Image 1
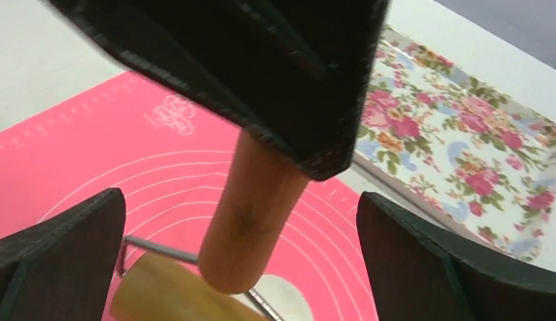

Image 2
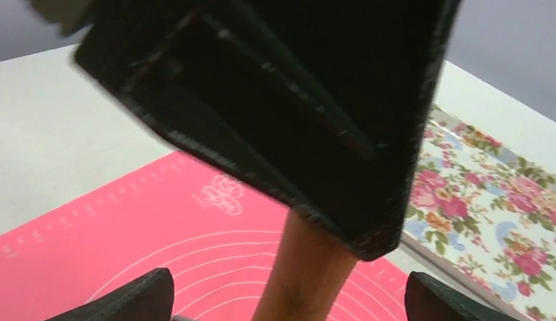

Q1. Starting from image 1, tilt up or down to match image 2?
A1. up

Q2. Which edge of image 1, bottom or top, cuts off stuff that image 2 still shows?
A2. top

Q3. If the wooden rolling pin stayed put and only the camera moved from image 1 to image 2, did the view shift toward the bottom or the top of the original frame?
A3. the top

